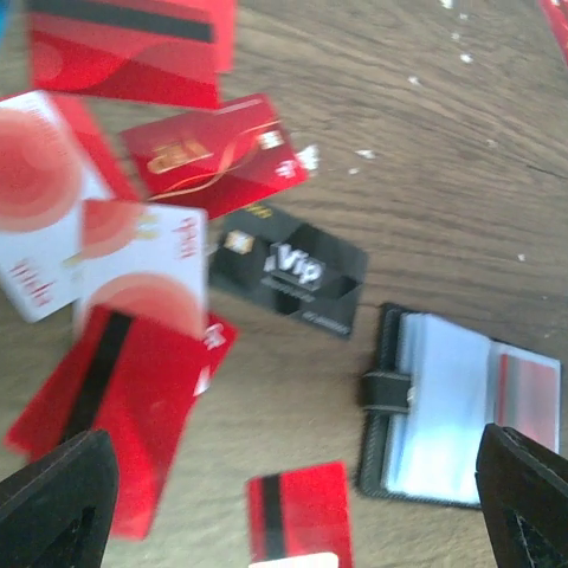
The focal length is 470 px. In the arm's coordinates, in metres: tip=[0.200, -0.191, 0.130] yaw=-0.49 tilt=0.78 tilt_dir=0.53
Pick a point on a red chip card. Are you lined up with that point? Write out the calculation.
Red chip card: at (126, 381)
Going straight down, the gripper lands at: (169, 421)
Gap right in the picture ≈ -0.019 m
Gap up in the picture ≈ 0.017 m
Picture right, in the arm's axes = (cos(yaw), sin(yaw)) = (cos(-0.49), sin(-0.49)) = (0.882, -0.471)
Picture up, in the arm's axes = (-sin(yaw), cos(yaw)) = (0.471, 0.882)
Move = gap right × picture right + gap up × picture up = -0.019 × (0.882, -0.471) + 0.017 × (0.471, 0.882) = (-0.009, 0.024) m
Target = tip + move = (0.200, -0.191) + (-0.009, 0.024) = (0.191, -0.167) m
Distance to move = √((-0.009)² + 0.024²) = 0.026 m
Lined up (within 0.02 m)? 0.026 ≥ 0.02, so no
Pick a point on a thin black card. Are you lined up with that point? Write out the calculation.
Thin black card: at (275, 260)
Going straight down, the gripper lands at: (169, 421)
Gap right in the picture ≈ 0.051 m
Gap up in the picture ≈ 0.077 m
Picture right, in the arm's axes = (cos(yaw), sin(yaw)) = (cos(-0.49), sin(-0.49)) = (0.882, -0.471)
Picture up, in the arm's axes = (-sin(yaw), cos(yaw)) = (0.471, 0.882)
Move = gap right × picture right + gap up × picture up = 0.051 × (0.882, -0.471) + 0.077 × (0.471, 0.882) = (0.081, 0.044) m
Target = tip + move = (0.200, -0.191) + (0.081, 0.044) = (0.281, -0.147) m
Distance to move = √(0.081² + 0.044²) = 0.092 m
Lined up (within 0.02 m)? 0.092 ≥ 0.02, so no
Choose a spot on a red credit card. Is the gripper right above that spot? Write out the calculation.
Red credit card: at (128, 50)
Going straight down, the gripper lands at: (169, 421)
Gap right in the picture ≈ -0.028 m
Gap up in the picture ≈ 0.172 m
Picture right, in the arm's axes = (cos(yaw), sin(yaw)) = (cos(-0.49), sin(-0.49)) = (0.882, -0.471)
Picture up, in the arm's axes = (-sin(yaw), cos(yaw)) = (0.471, 0.882)
Move = gap right × picture right + gap up × picture up = -0.028 × (0.882, -0.471) + 0.172 × (0.471, 0.882) = (0.056, 0.165) m
Target = tip + move = (0.200, -0.191) + (0.056, 0.165) = (0.256, -0.026) m
Distance to move = √(0.056² + 0.165²) = 0.174 m
Lined up (within 0.02 m)? 0.174 ≥ 0.02, so no
